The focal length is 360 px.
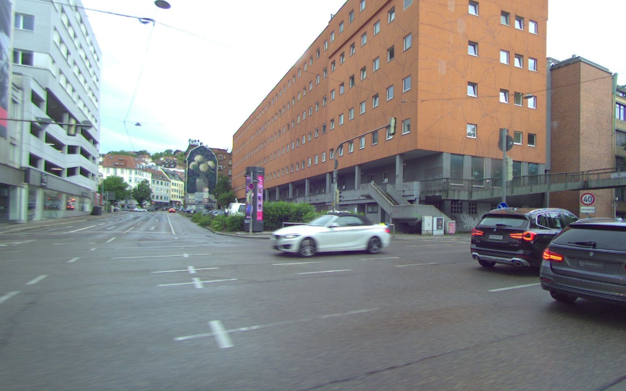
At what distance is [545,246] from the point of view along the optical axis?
510 centimetres

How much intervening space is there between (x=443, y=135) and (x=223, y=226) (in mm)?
21821

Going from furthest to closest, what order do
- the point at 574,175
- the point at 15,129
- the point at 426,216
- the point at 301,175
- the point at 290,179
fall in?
the point at 290,179 > the point at 301,175 > the point at 574,175 > the point at 15,129 > the point at 426,216

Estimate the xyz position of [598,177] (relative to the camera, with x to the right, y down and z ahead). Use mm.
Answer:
(28621, -1726, 36059)

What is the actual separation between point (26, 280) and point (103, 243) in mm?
8125

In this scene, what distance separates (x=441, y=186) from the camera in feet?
112

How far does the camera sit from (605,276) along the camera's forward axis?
4488 mm

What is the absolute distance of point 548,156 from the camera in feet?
145

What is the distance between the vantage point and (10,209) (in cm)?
3116

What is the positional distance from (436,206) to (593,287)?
30690 millimetres

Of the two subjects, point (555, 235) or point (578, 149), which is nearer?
point (555, 235)

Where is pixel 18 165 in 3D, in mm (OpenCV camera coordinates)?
(-25243, -2408, 31761)

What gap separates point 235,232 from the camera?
25.1 meters

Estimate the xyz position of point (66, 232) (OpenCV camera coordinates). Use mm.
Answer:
(-13908, 2040, 20730)

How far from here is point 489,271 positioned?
8.80m

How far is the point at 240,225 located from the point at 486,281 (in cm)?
2304

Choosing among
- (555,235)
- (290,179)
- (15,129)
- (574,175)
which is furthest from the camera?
(290,179)

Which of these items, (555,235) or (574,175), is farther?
(574,175)

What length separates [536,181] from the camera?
130 feet

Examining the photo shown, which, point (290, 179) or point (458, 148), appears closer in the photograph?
point (458, 148)

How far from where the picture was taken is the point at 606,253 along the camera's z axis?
14.7 feet

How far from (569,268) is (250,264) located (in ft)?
22.4

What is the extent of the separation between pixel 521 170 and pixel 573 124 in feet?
32.2
